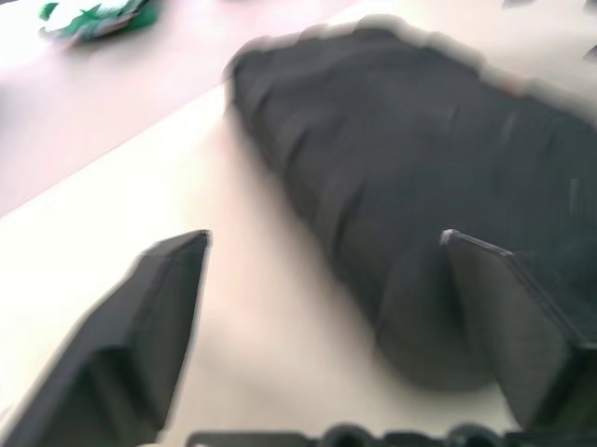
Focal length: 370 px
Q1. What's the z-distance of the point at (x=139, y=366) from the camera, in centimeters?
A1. The depth is 6.4 centimeters.

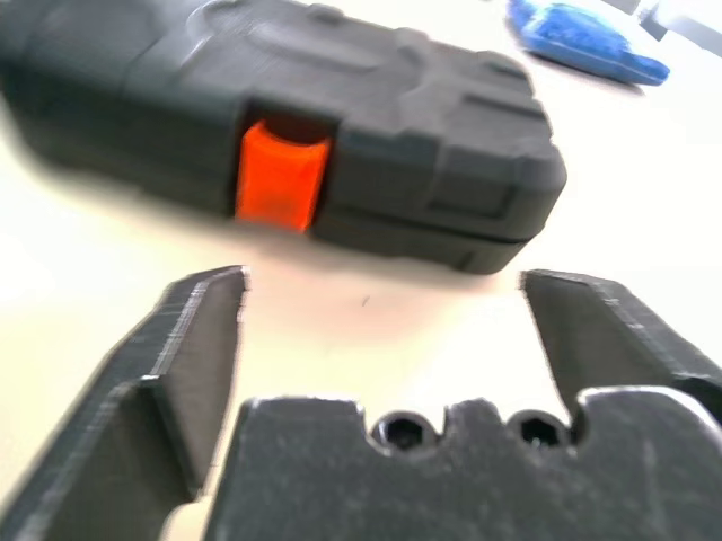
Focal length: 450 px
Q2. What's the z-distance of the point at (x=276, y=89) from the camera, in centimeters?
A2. The depth is 16.1 centimeters.

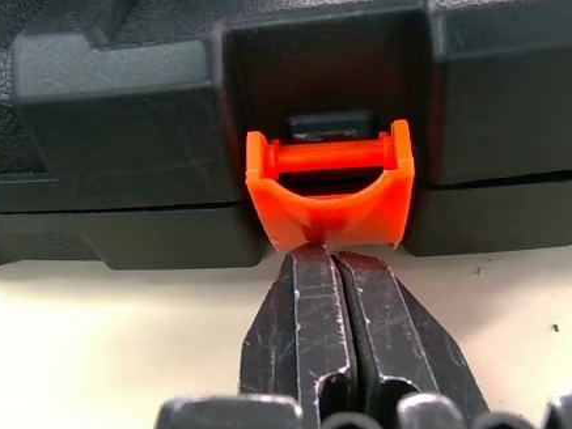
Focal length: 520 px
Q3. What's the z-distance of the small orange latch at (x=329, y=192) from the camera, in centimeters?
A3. The depth is 9.6 centimeters.

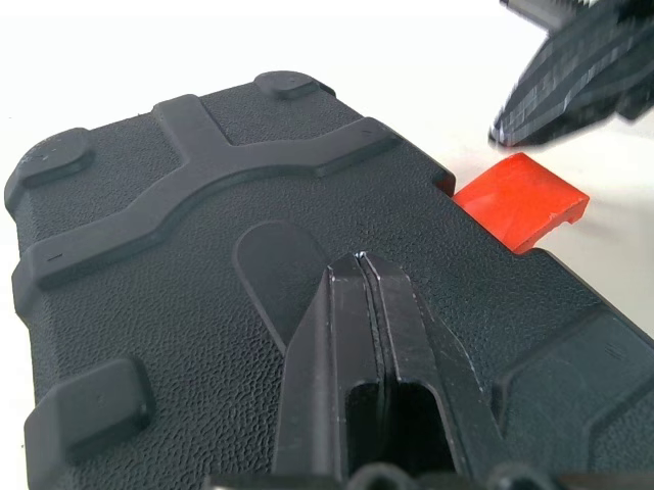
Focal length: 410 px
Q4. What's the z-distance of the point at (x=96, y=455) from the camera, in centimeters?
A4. The depth is 7.6 centimeters.

